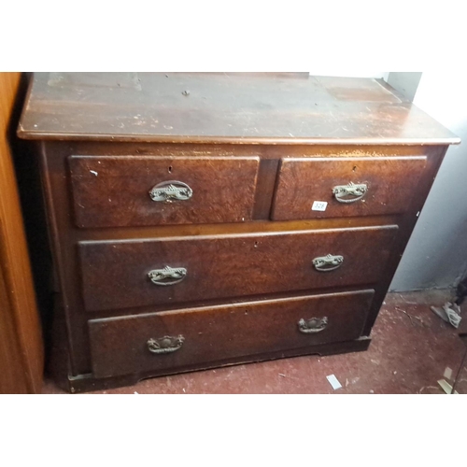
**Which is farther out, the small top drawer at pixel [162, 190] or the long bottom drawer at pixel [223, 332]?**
the long bottom drawer

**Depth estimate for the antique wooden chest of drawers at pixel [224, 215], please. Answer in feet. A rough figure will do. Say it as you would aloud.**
six feet

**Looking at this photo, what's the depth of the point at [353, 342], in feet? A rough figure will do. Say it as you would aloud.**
eight feet

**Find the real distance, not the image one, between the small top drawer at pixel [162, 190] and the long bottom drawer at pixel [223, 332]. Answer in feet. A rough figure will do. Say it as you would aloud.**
two feet

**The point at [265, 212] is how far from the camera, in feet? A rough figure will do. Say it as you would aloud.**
six feet

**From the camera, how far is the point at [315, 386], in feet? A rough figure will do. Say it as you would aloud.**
eight feet

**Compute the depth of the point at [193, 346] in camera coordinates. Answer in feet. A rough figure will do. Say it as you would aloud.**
seven feet

